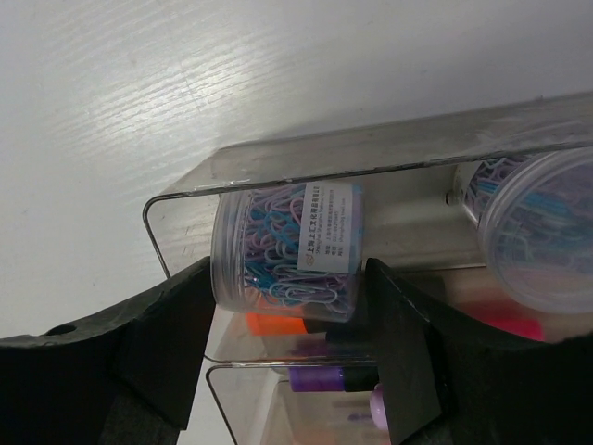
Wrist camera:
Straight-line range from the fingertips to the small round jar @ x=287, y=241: 0.025 meters.
